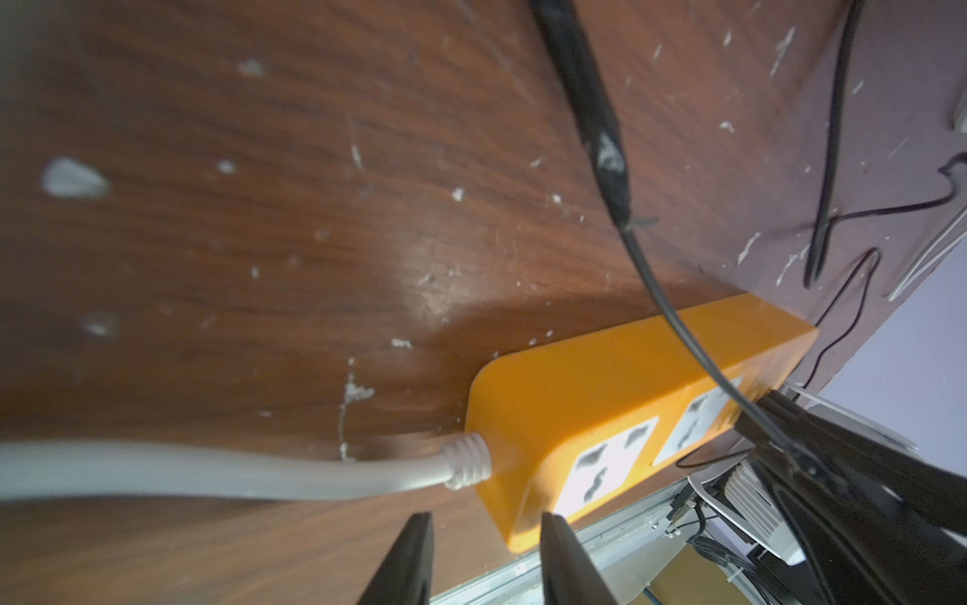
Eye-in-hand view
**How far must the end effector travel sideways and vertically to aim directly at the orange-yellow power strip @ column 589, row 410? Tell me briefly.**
I'd say 29mm to the right and 25mm up.

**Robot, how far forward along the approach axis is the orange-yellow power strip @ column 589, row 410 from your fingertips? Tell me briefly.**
About 9mm, forward only.

